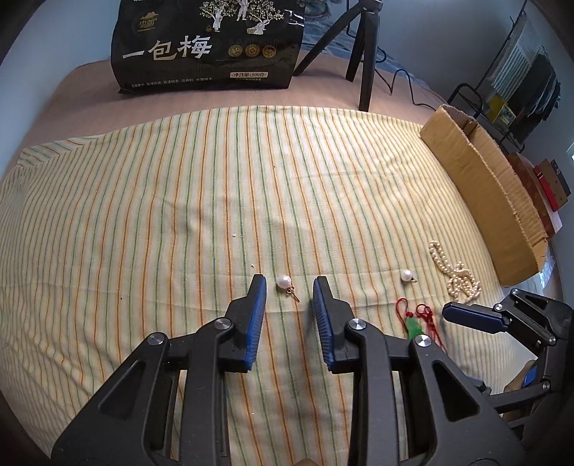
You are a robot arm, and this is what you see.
Locate the striped cloth with one point. Answer: (x=179, y=214)
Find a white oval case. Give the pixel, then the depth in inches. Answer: Not in this picture.
Range to the spot at (x=141, y=228) in inches? Just the number. Answer: 5.0
